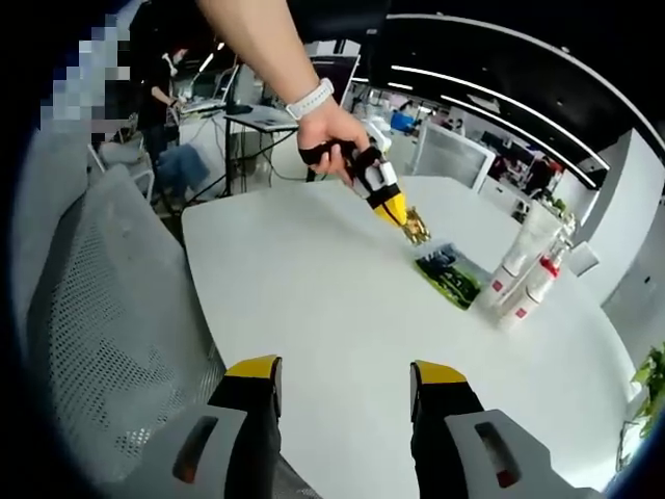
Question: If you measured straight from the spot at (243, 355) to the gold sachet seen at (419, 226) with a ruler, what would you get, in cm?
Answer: 29.4 centimetres

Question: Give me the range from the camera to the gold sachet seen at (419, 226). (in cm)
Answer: 32.6 centimetres

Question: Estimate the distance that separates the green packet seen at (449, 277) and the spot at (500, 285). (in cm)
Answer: 8.9 centimetres

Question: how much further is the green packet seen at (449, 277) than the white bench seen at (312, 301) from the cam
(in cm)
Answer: 8.4 centimetres

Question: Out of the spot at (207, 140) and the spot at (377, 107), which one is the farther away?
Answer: the spot at (377, 107)

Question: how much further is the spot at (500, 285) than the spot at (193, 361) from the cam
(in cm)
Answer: 9.7 centimetres

